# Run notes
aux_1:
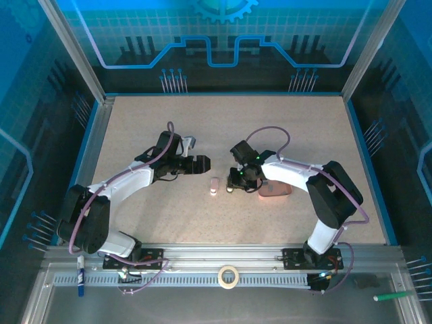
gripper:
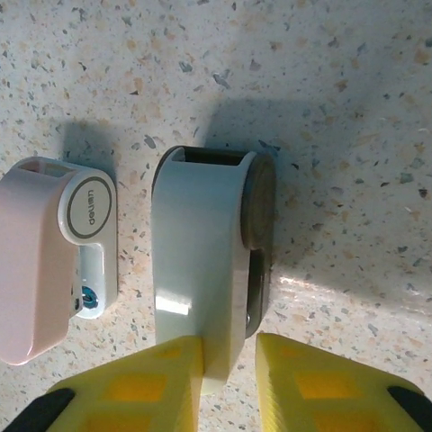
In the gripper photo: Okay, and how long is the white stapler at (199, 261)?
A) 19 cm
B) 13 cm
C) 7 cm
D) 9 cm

C

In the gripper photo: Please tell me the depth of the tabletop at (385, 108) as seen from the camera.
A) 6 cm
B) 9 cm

B

